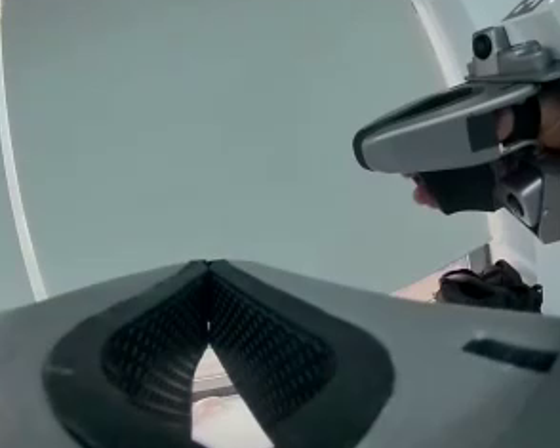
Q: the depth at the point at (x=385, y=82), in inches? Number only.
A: 39.5
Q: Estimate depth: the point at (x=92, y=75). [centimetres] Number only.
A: 78.0
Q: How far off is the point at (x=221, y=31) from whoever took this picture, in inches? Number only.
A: 33.1
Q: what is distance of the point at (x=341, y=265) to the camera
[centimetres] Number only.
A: 108.5
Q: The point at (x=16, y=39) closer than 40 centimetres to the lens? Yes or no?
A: no
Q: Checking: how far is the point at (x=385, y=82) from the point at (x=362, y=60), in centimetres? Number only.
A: 12.2
